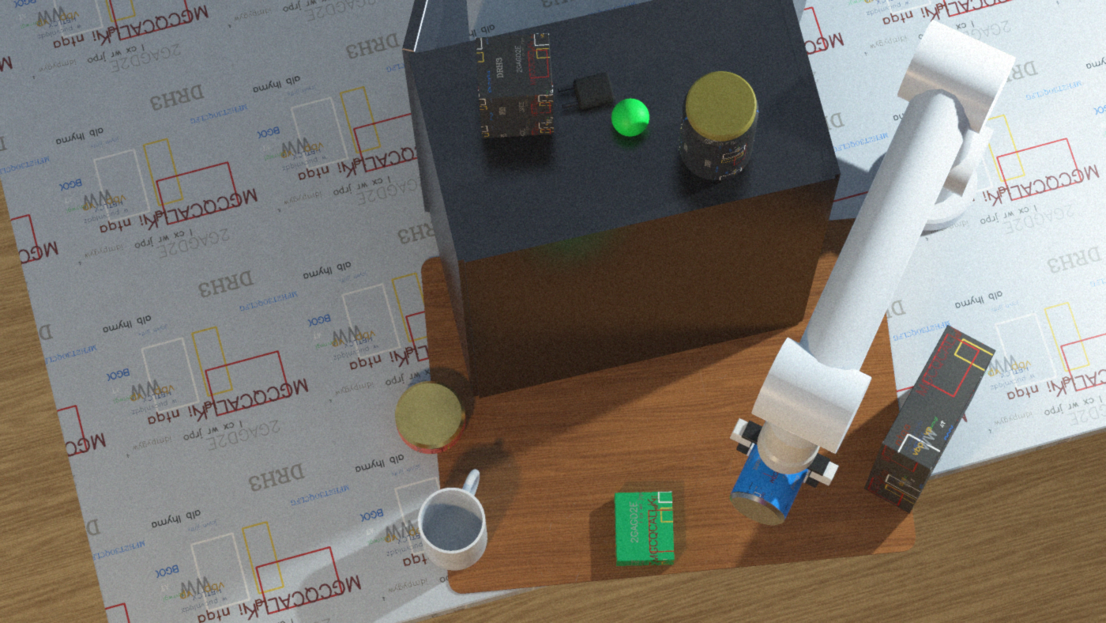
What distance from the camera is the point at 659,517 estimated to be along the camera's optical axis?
375.1 centimetres

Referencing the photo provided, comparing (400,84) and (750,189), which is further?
(400,84)

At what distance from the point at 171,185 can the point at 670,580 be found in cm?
115.3

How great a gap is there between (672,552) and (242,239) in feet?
2.185

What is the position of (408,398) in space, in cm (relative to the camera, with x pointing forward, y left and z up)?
(378.7, 17.5, -10.6)

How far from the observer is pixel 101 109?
3934mm

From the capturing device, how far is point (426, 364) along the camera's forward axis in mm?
3838

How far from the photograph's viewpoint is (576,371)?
12.497ft

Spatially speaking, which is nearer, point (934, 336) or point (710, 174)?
point (710, 174)

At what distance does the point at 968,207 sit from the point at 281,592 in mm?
970

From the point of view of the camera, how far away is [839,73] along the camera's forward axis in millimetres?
3943

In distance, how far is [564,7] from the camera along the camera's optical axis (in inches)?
156.30

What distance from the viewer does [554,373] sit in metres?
3.796

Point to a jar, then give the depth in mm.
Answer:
(718,126), 3185 mm

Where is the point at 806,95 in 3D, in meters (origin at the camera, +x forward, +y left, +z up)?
(3.337, -0.271, 0.231)

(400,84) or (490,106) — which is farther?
(400,84)

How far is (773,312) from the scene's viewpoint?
12.358ft

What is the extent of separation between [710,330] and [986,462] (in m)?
0.378
